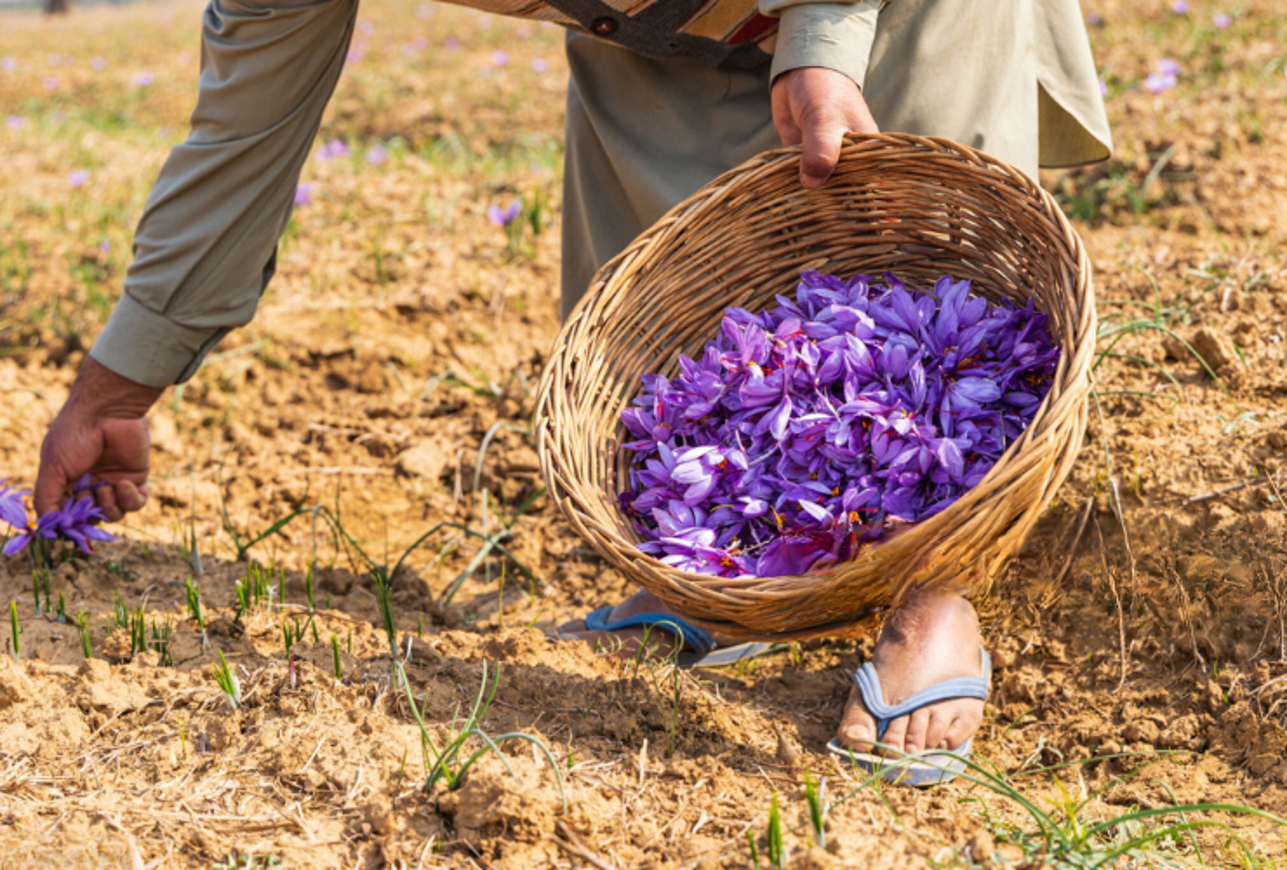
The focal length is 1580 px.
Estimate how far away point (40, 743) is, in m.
1.185
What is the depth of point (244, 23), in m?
1.308
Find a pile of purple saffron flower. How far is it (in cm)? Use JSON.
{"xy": [828, 421], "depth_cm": 124.6}
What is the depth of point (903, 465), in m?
1.199
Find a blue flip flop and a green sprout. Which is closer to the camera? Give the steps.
Blue flip flop: pixel (684, 634), depth: about 138.3 cm
Green sprout: pixel (470, 729), depth: about 110.0 cm
Depths: 110.0 < 138.3
Closer: green sprout
